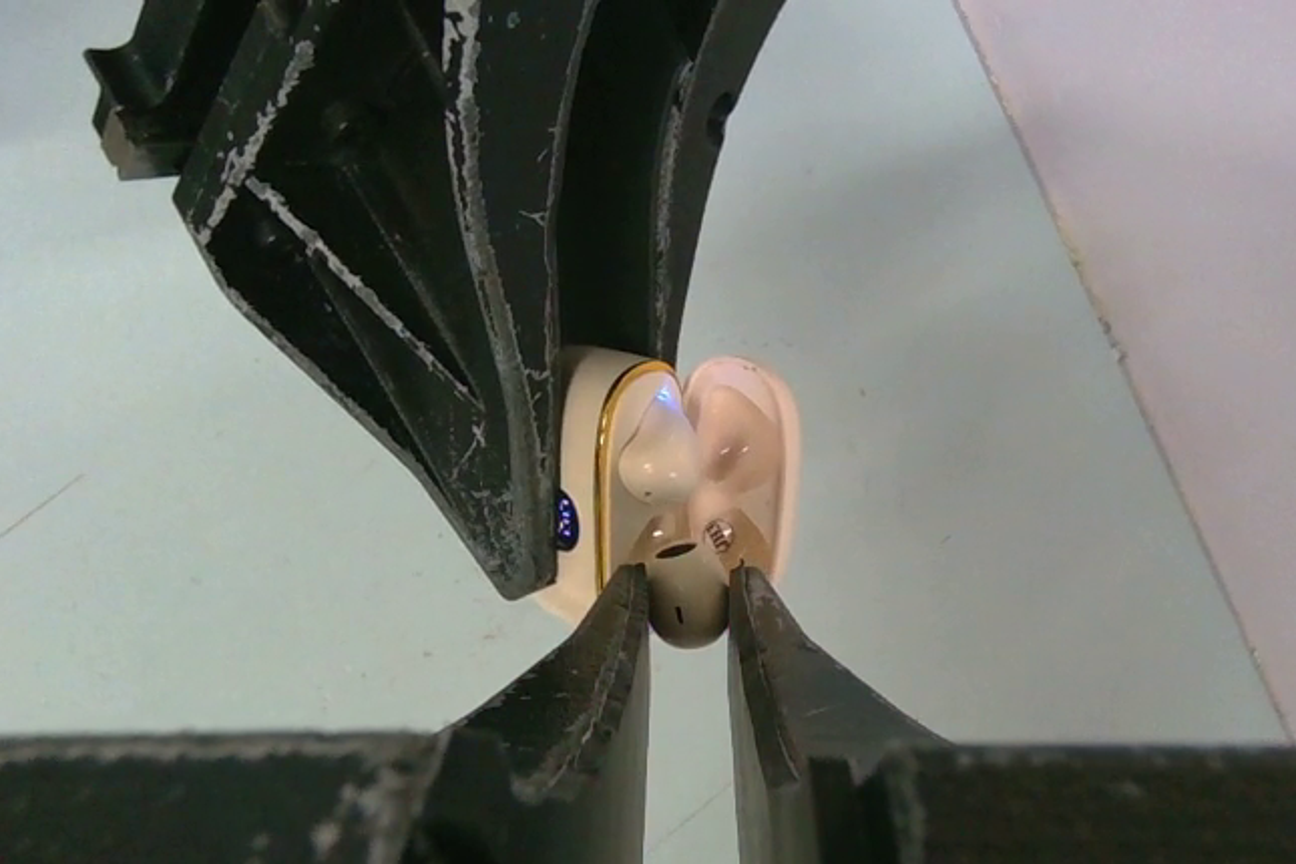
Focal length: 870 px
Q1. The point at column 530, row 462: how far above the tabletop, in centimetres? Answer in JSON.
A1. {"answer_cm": 26.6}

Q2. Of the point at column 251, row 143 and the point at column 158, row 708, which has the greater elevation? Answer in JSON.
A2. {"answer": "point at column 251, row 143"}

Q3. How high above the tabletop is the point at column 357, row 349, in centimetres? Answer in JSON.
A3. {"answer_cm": 24.5}

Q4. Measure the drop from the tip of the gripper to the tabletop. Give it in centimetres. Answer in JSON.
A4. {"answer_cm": 26.4}

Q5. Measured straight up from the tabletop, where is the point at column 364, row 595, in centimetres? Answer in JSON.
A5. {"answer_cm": 0.0}

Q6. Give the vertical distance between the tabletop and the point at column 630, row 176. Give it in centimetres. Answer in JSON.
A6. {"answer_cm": 27.7}

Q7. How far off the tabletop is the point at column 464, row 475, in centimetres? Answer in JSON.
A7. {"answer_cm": 25.1}

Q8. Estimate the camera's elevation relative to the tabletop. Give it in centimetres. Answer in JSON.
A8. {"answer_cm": 39.7}

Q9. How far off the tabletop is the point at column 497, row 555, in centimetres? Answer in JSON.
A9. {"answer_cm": 24.8}

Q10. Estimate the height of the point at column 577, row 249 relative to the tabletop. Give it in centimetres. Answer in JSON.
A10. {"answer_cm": 26.1}

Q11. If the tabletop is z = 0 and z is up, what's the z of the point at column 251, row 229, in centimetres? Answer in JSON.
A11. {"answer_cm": 25.3}

